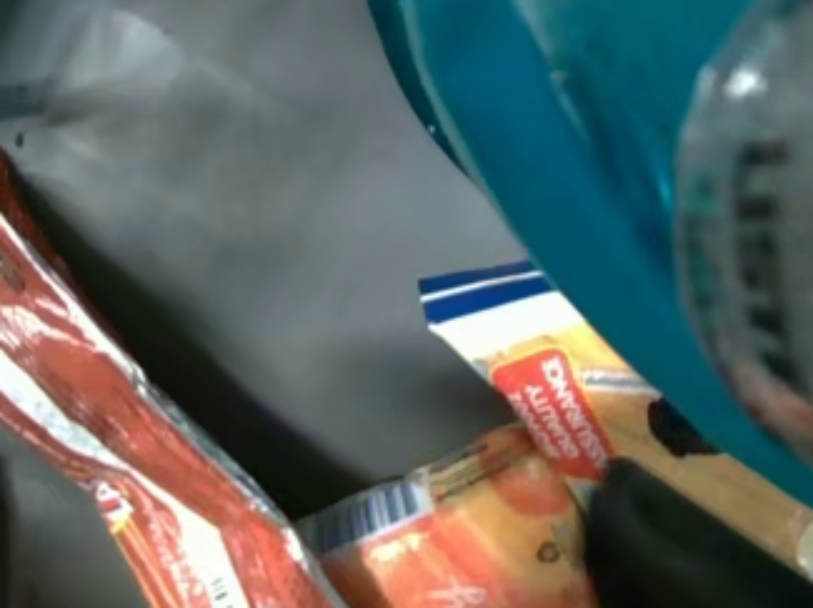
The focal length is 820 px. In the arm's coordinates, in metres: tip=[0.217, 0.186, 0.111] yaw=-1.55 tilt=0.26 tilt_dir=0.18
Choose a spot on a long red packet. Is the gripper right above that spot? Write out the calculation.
Long red packet: at (66, 394)
Going straight down, the gripper lands at: (307, 281)
Error right in the picture ~ -0.049 m
Error up in the picture ~ -0.018 m
Picture right, in the arm's axes = (cos(yaw), sin(yaw)) = (cos(-1.55), sin(-1.55)) = (0.021, -1.000)
Picture up, in the arm's axes = (-sin(yaw), cos(yaw)) = (1.000, 0.021)
Move = error right * picture right + error up * picture up = -0.049 * (0.021, -1.000) + (-0.018) * (1.000, 0.021) = (-0.019, 0.049) m
Target = tip + move = (0.217, 0.186) + (-0.019, 0.049) = (0.198, 0.235) m
Length of the move = sqrt((-0.019)**2 + 0.049**2) = 0.053 m
Lined up (within 0.02 m)? 0.053 >= 0.02, so no
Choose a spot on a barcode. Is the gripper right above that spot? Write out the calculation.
Barcode: at (363, 519)
Going straight down, the gripper lands at: (307, 281)
Error right in the picture ~ 0.013 m
Error up in the picture ~ -0.049 m
Picture right, in the arm's axes = (cos(yaw), sin(yaw)) = (cos(-1.55), sin(-1.55)) = (0.021, -1.000)
Picture up, in the arm's axes = (-sin(yaw), cos(yaw)) = (1.000, 0.021)
Move = error right * picture right + error up * picture up = 0.013 * (0.021, -1.000) + (-0.049) * (1.000, 0.021) = (-0.049, -0.014) m
Target = tip + move = (0.217, 0.186) + (-0.049, -0.014) = (0.168, 0.172) m
Length of the move = sqrt((-0.049)**2 + (-0.014)**2) = 0.051 m
Lined up (within 0.02 m)? 0.051 >= 0.02, so no
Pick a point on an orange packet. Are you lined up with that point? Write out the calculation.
Orange packet: at (476, 564)
Going straight down, the gripper lands at: (307, 281)
Error right in the picture ~ 0.037 m
Error up in the picture ~ -0.054 m
Picture right, in the arm's axes = (cos(yaw), sin(yaw)) = (cos(-1.55), sin(-1.55)) = (0.021, -1.000)
Picture up, in the arm's axes = (-sin(yaw), cos(yaw)) = (1.000, 0.021)
Move = error right * picture right + error up * picture up = 0.037 * (0.021, -1.000) + (-0.054) * (1.000, 0.021) = (-0.053, -0.038) m
Target = tip + move = (0.217, 0.186) + (-0.053, -0.038) = (0.164, 0.148) m
Length of the move = sqrt((-0.053)**2 + (-0.038)**2) = 0.065 m
Lined up (within 0.02 m)? 0.065 >= 0.02, so no
